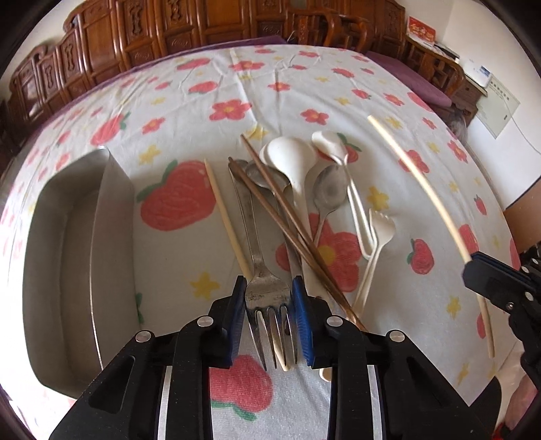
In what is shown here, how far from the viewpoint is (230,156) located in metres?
0.20

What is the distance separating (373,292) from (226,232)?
12.6 cm

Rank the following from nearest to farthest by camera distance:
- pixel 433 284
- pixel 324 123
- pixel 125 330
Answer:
1. pixel 125 330
2. pixel 433 284
3. pixel 324 123

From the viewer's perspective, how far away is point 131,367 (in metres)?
0.05

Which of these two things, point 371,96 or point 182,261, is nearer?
point 182,261

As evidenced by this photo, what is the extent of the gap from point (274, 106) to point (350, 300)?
242 millimetres

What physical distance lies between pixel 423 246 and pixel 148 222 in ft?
0.84

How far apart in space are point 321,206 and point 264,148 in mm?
76

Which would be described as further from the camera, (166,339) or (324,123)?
(324,123)

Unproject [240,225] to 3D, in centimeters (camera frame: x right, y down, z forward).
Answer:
(-2.4, -0.4, 16.5)

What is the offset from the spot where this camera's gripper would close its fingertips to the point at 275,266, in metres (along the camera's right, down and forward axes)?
(0.004, -0.008, 0.021)

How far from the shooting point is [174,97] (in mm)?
257

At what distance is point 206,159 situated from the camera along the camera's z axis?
194 millimetres

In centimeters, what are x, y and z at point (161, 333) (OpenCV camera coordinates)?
(-8.1, 7.6, 12.6)

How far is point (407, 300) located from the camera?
140 mm

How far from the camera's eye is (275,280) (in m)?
0.13

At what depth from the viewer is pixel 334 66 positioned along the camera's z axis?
33.0cm

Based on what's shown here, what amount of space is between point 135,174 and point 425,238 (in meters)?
0.31

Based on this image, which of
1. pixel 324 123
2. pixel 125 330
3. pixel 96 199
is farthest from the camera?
pixel 324 123

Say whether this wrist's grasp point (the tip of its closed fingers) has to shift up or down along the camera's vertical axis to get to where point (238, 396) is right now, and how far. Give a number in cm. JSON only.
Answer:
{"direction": "down", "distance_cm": 8.1}

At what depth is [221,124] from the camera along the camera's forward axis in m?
0.22

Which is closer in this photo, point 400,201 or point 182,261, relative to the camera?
point 182,261

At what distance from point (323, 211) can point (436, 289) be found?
0.13 meters

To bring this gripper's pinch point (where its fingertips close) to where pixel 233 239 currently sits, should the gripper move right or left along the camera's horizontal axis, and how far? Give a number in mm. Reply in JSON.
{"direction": "left", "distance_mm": 28}

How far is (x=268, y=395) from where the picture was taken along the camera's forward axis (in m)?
0.11

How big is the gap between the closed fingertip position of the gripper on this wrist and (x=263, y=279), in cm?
0.5

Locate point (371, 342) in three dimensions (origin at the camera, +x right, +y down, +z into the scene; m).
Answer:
(0.041, 0.045, 0.068)
